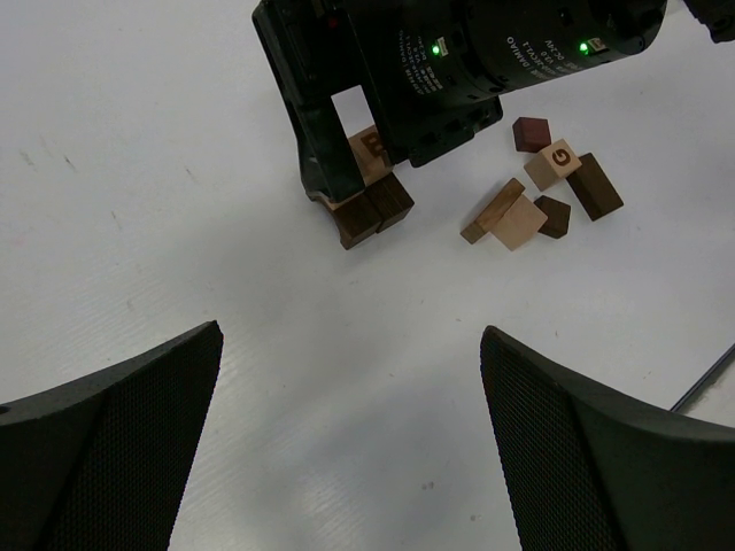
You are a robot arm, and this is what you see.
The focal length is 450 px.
(1) Is the spot at (557, 101) in excess of 90 centimetres from the lens? (yes/no)
Solution: No.
(2) I'd like the distance from the camera to the spot at (237, 309). No need to be exact.
Solution: 33 centimetres.
(3) depth of the spot at (176, 271)
No need to be exact.
Solution: 33 centimetres.
(4) What is the depth value of the spot at (563, 319)? No need to be exact.
Solution: 38 centimetres.
(5) How far does the camera sit from the spot at (515, 200)? No need to be exact.
Solution: 37 centimetres.
